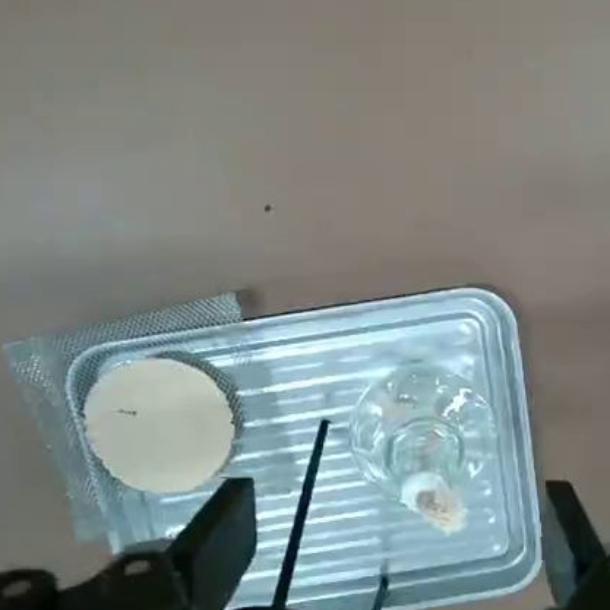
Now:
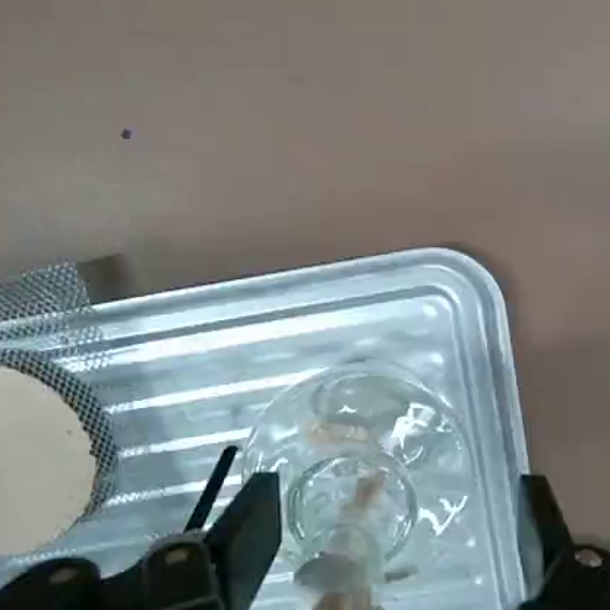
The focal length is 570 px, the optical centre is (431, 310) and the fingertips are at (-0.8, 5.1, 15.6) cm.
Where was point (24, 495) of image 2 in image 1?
[185, 450]
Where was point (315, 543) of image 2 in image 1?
[404, 472]
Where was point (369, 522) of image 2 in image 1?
[438, 456]
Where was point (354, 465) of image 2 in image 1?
[425, 427]
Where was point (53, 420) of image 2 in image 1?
[210, 399]
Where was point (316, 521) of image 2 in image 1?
[404, 459]
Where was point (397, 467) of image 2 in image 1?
[452, 428]
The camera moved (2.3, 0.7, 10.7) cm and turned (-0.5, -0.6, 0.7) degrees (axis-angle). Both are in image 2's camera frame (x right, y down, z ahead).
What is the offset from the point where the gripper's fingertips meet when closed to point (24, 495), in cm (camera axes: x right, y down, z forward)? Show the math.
In image 1: (185, 450)
Lens distortion: small
With the camera's turn undone = (185, 450) rotated by (0.5, 0.6, -0.7) degrees = (194, 447)
Parallax in x = 194 − 24 = 170 px
Pixels from centre = 194 − 431 = -237 px
Depth = (focal length × move right − pixels from centre × move ahead) ÷ parallax = (570 × 2.3 − (-237) × 10.7) ÷ 170 = (1311 − (-2535.9)) ÷ 170 = 3846.9 ÷ 170 = 22.6 cm
Right of the camera ≈ -16.4 cm
Down from the camera ≈ 7.4 cm
Offset = (right, down, depth) − fingertips = (-16.4, 7.4, 22.6) − (-0.8, 5.1, 15.6) = (-15.6, 2.3, 7.0) cm
Is that point where the fingertips would close? no
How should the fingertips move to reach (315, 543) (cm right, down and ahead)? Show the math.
In image 1: (404, 472)
Lens distortion: small
With the camera's turn undone = (404, 472) rotated by (0.5, 0.6, -0.7) degrees = (412, 467)
Parallax in x = 412 − 315 = 97 px
Pixels from centre = 412 − 431 = -19 px
Depth = (focal length × move right − pixels from centre × move ahead) ÷ parallax = (570 × 2.3 − (-19) × 10.7) ÷ 97 = (1311 − (-203.3)) ÷ 97 = 1514.3 ÷ 97 = 15.6 cm
Right of the camera = (x − centre x) × depth ÷ focal length = (315 − 431) × 15.6 ÷ 570 = -3.2 cm
Down from the camera = (y − centre y) × depth ÷ focal length = (543 − 310) × 15.6 ÷ 570 = 6.4 cm
Offset = (right, down, depth) − fingertips = (-3.2, 6.4, 15.6) − (-0.8, 5.1, 15.6) = (-2.4, 1.3, 0.0) cm
Is that point where the fingertips would close? maybe
